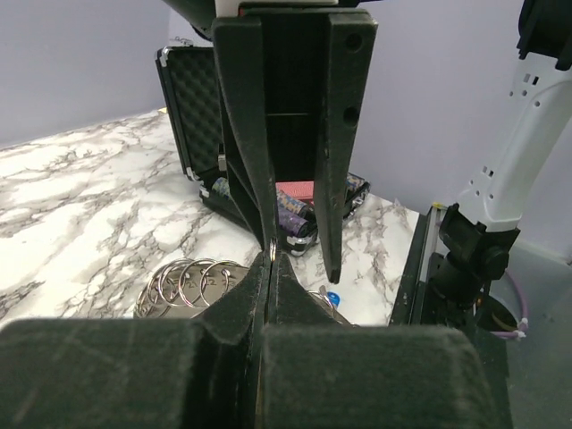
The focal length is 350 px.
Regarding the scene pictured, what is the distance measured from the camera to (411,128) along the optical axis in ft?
2.419

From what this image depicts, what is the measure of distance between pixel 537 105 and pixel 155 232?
0.492m

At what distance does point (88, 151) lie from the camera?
66.4 centimetres

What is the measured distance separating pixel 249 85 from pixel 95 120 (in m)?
0.766

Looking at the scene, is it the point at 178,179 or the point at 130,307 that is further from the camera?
the point at 178,179

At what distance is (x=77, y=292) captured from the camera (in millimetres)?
395

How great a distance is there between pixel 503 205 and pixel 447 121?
355mm

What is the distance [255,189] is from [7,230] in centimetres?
45.1

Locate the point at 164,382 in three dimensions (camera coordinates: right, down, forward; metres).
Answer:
(-0.011, 0.015, 0.031)

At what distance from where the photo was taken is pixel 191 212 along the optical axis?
0.573 metres

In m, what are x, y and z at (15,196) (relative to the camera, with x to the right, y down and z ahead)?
(-0.401, -0.033, 0.509)

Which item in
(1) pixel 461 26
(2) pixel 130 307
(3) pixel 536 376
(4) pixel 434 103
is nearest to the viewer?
(2) pixel 130 307

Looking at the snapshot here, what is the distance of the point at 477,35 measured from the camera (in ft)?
2.026

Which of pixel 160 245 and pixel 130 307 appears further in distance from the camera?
pixel 160 245

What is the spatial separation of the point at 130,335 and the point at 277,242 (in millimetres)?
133

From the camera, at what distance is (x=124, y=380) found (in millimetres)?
30

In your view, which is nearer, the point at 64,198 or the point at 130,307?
the point at 130,307

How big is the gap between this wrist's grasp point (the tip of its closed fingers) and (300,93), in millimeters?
88

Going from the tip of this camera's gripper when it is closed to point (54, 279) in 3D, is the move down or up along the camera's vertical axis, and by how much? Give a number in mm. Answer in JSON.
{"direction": "down", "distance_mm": 52}

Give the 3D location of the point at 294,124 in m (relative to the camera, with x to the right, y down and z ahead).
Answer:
(0.003, -0.051, 0.191)

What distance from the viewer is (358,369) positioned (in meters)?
0.031

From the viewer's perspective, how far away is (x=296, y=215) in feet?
1.781

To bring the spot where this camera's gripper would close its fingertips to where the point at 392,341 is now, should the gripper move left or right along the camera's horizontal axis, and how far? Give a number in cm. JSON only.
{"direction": "right", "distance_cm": 1.6}

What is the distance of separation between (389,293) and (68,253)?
437 mm

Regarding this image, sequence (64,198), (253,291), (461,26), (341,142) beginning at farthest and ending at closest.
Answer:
(461,26)
(64,198)
(341,142)
(253,291)

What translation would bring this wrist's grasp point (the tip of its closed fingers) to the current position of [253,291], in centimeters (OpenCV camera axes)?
(-0.4, 0.2, -4.9)

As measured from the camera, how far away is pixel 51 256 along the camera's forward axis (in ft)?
1.410
